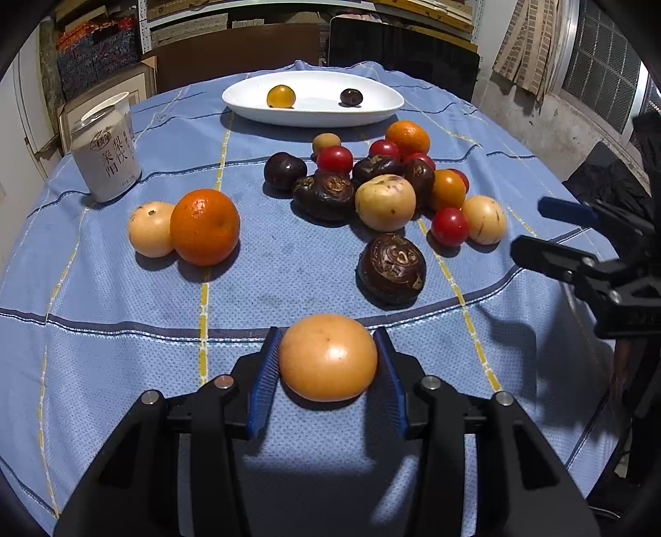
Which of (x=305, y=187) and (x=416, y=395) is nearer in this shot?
(x=416, y=395)

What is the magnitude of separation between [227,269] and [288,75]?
0.400 metres

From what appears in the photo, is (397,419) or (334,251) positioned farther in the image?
(334,251)

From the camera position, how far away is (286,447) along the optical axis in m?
0.097

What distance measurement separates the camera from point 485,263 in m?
0.171

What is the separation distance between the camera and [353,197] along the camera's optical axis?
0.560ft

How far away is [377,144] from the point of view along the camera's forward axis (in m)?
0.210

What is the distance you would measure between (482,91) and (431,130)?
1.580 meters

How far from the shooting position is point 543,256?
9.5cm

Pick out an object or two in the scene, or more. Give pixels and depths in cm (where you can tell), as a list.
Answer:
- blue tablecloth (124,372): 10.4 cm
- white dish (248,103)
- pale orange fruit (329,357): 9.6 cm

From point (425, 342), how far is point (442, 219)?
8.6 centimetres

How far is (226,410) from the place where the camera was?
0.064 meters

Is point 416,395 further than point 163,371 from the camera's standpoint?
No

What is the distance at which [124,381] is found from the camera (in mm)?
101

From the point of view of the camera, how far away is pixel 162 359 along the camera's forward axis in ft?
0.369

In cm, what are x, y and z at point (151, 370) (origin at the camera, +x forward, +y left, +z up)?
(10.8, 9.6, -5.4)

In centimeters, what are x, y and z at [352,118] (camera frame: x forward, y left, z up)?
(23.4, -2.7, 16.3)

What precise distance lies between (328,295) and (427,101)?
486 mm
